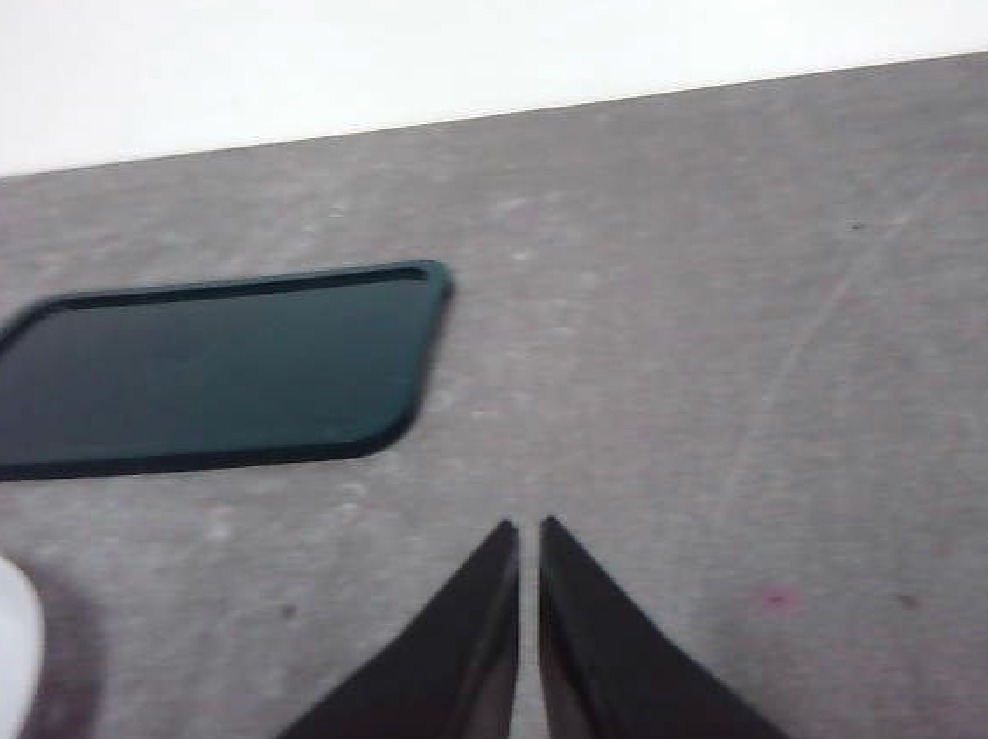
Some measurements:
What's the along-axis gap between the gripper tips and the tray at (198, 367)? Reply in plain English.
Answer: Along where the gripper points, the separation between its tips and the tray at (198, 367) is 27.0 cm.
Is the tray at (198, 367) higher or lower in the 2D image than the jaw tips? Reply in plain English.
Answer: In the 2D image, the tray at (198, 367) appears higher than the jaw tips.
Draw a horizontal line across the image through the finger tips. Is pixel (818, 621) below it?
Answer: Yes.
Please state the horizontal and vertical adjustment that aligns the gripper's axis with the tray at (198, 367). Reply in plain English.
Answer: To center the tray at (198, 367) on the tool axis, the gripper moves 16.7 cm to the left and 8.0 cm down.
